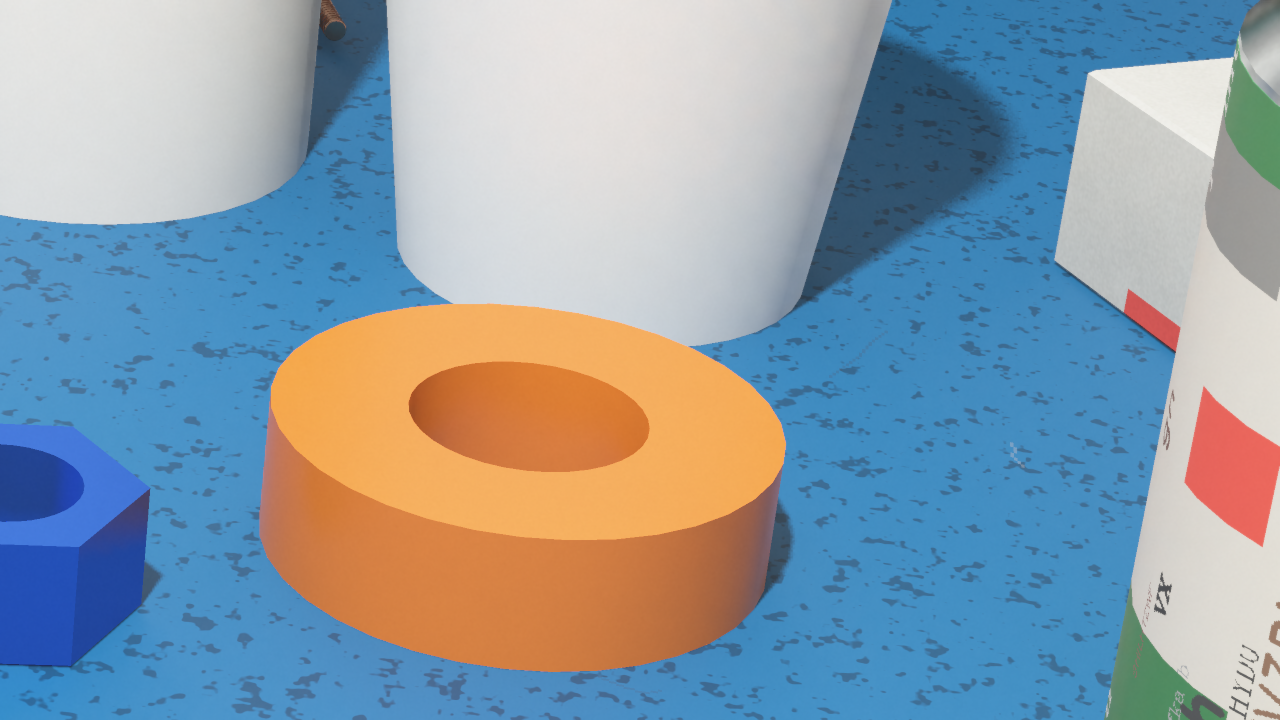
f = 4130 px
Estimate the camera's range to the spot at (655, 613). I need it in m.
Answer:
0.524 m
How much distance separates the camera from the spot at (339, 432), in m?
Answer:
0.533 m
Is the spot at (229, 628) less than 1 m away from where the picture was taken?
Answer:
yes
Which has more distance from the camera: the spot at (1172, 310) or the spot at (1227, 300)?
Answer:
the spot at (1172, 310)
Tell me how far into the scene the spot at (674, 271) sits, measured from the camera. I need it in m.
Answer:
0.606 m
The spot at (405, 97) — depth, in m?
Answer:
0.613 m
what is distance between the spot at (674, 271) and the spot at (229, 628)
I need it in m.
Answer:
0.111 m
